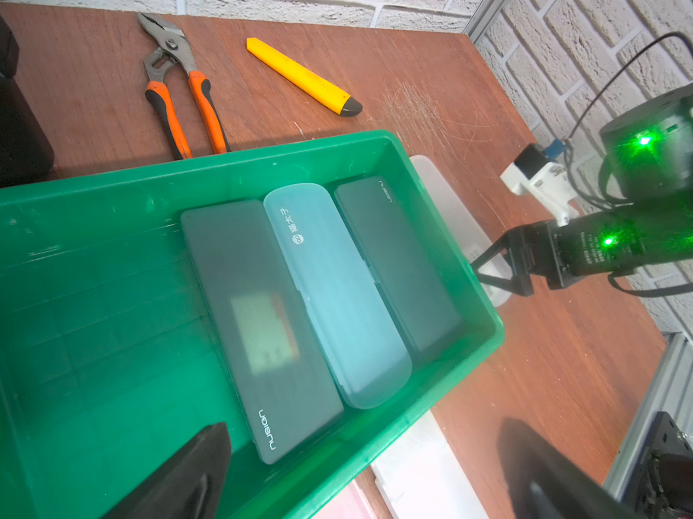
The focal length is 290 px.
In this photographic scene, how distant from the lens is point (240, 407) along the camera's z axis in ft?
0.72

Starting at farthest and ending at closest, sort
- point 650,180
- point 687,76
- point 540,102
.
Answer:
point 540,102 > point 687,76 > point 650,180

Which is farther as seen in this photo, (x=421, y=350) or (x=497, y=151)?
(x=497, y=151)

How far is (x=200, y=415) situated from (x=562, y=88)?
0.77 meters

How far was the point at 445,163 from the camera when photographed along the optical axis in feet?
1.47

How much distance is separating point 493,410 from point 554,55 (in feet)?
2.09

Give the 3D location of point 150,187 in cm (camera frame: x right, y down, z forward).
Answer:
(-13.9, -4.8, 22.0)

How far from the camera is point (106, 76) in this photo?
0.31 meters

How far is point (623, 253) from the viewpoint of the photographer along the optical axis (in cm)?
24.3

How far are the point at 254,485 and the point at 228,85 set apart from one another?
14.91 inches

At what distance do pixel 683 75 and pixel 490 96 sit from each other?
0.28 meters

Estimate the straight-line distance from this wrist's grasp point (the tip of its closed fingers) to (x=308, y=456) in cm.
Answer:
16.7

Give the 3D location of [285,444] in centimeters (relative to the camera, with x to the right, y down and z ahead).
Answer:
(-4.4, 12.8, 21.5)

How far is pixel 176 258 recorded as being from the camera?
0.26m

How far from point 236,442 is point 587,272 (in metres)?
0.34

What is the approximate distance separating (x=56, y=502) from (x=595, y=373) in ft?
1.91

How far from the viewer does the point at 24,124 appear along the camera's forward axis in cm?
20.8

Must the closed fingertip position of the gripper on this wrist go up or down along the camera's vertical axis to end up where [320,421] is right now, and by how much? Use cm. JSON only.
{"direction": "down", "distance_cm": 6.8}

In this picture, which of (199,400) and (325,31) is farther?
(325,31)

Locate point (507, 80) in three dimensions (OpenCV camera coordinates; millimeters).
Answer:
(364, -377, 639)

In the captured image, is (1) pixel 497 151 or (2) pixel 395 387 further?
(1) pixel 497 151

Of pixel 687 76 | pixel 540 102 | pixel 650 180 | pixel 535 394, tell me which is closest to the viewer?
pixel 650 180

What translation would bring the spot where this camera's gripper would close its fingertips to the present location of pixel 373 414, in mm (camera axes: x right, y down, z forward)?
(17, 73, 154)

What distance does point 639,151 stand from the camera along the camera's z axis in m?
0.21

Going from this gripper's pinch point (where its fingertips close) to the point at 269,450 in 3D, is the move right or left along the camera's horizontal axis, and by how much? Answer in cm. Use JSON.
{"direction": "left", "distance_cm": 6.2}

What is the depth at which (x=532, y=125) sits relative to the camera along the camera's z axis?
626mm

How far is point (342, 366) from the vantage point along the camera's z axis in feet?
0.84
